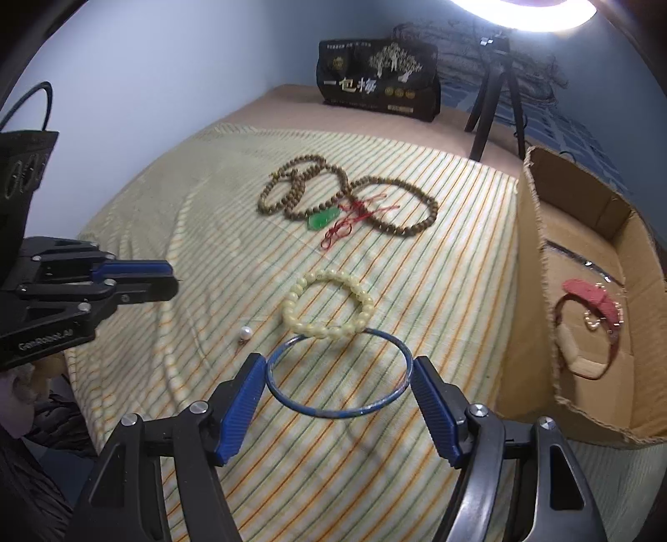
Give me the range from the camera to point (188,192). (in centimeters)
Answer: Roughly 28.2 centimeters.
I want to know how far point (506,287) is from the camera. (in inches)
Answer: Roughly 6.5 inches.
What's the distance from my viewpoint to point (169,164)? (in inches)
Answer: Roughly 13.9 inches.
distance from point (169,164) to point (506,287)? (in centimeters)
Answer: Roughly 52.3 centimeters.
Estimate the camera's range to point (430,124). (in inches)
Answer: Roughly 13.9 inches.
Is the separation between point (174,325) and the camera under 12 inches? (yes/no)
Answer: Yes.
